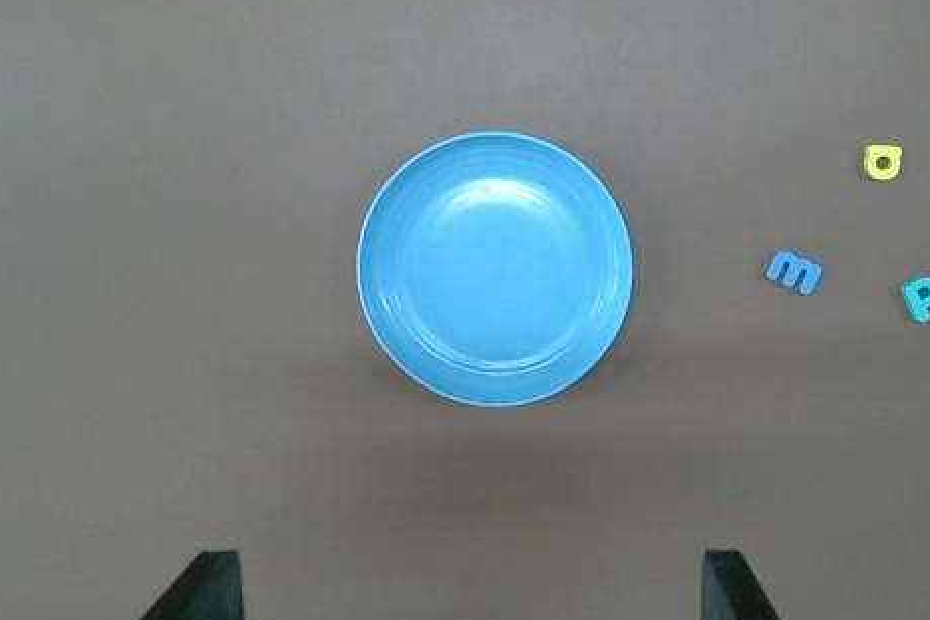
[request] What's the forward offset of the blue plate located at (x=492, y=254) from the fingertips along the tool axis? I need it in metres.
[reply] Something like 0.415 m.
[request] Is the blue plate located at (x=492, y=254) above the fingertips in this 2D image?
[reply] Yes.
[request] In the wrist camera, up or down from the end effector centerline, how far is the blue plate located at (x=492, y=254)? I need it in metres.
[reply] 0.039 m up in the tool frame.
